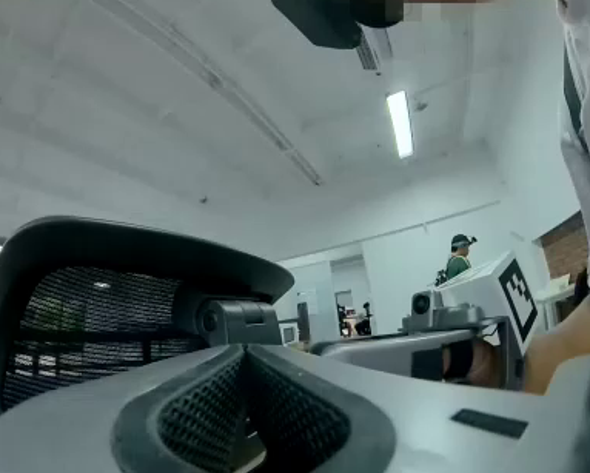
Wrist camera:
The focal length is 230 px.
Q: If I drew a straight line from the long white ceiling strip lamps at x=399, y=122 to the spot at pixel x=40, y=116, how long would it be? A rough figure will do. Spell it out.
A: Five hundred thirty-two centimetres
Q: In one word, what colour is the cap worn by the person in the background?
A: Black
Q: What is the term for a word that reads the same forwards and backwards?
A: A palindrome
Q: the depth at the long white ceiling strip lamps at x=399, y=122? A rough figure will do. Spell it out.
A: Three hundred two centimetres
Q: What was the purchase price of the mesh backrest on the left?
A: The purchase price cannot be determined from the photo.
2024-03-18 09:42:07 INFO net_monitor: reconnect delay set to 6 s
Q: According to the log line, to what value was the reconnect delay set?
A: The reconnect delay was set to 6 s.
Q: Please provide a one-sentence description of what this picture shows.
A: The picture shows a wide-angle view from a gripper inside a white-walled room, with a dark mesh backrest on the left, a person wearing a cap in the background, and a black-and-white square marker on the right.
Q: camera to the spot at pixel x=145, y=116 distance pls
A rough figure will do. Spell it out.
A: Two hundred eighty centimetres
Q: Find the distance between the spot at pixel x=199, y=57 and the spot at pixel x=131, y=60. A rough figure will do. Spell it out.
A: Eighty-nine centimetres
